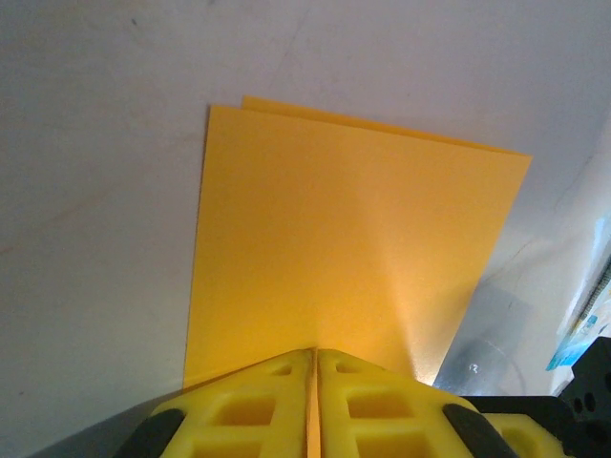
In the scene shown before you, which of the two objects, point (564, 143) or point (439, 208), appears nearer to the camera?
point (439, 208)

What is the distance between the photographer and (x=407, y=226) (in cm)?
9.9

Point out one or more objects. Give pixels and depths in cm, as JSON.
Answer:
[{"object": "doubled paper", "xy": [353, 229], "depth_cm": 8.6}]

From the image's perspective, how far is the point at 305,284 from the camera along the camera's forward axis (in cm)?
8.3

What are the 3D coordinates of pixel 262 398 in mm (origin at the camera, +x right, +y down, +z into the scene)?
(-8, 32, 71)

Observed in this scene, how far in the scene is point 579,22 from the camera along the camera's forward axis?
0.384 feet

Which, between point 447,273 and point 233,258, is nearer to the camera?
point 233,258

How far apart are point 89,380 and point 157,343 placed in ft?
0.04

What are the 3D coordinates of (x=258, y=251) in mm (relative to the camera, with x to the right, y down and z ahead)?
(-9, 4, 71)

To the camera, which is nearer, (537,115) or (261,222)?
(261,222)

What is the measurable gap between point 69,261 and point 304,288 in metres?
0.05

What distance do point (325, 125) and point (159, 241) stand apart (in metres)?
0.04

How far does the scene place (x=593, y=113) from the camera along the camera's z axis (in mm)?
154

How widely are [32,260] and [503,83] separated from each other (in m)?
0.11

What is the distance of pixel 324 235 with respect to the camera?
81mm

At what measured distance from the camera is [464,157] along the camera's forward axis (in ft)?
0.34

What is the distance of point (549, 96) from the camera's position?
123 mm

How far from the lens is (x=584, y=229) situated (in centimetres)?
21.4
